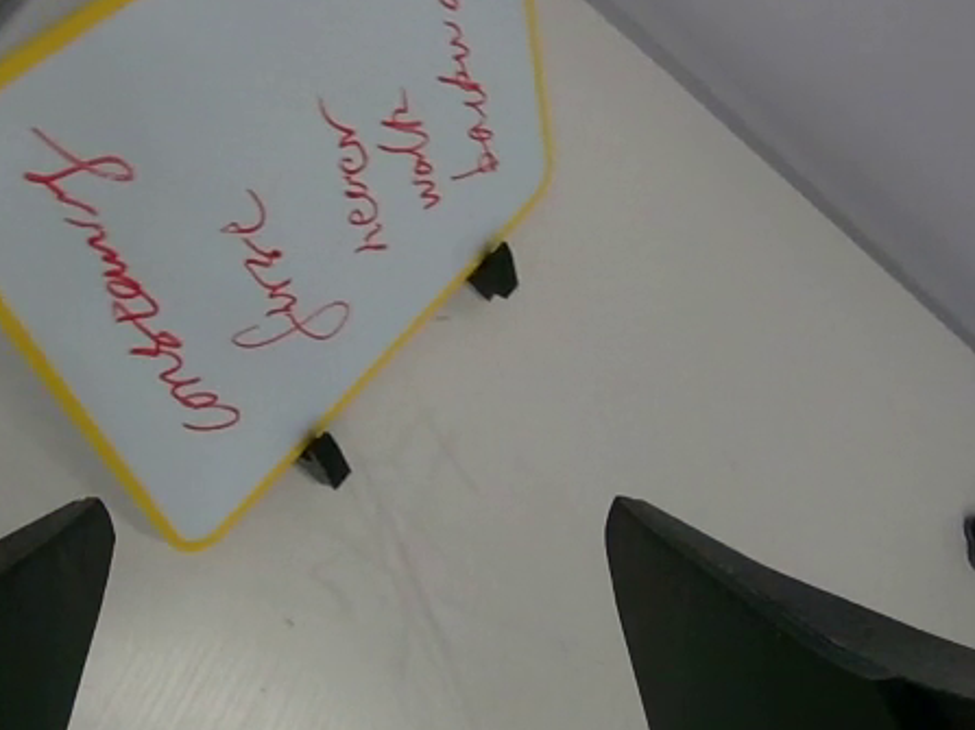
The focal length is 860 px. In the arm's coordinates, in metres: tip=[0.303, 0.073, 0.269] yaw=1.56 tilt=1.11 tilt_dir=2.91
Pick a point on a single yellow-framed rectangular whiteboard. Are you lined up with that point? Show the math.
Single yellow-framed rectangular whiteboard: at (319, 77)
Going straight down, the gripper lands at: (134, 552)
Gap right in the picture ≈ 0.047 m
Gap up in the picture ≈ 0.185 m
Picture right, in the arm's axes = (cos(yaw), sin(yaw)) = (cos(1.56), sin(1.56)) = (0.011, 1.000)
Picture up, in the arm's axes = (-sin(yaw), cos(yaw)) = (-1.000, 0.011)
Move = gap right × picture right + gap up × picture up = 0.047 × (0.011, 1.000) + 0.185 × (-1.000, 0.011) = (-0.184, 0.049) m
New position = tip + move = (0.303, 0.073) + (-0.184, 0.049) = (0.119, 0.122) m
Length of the move = √((-0.184)² + 0.049²) = 0.190 m
Lined up (within 0.02 m)? 0.190 ≥ 0.02, so no
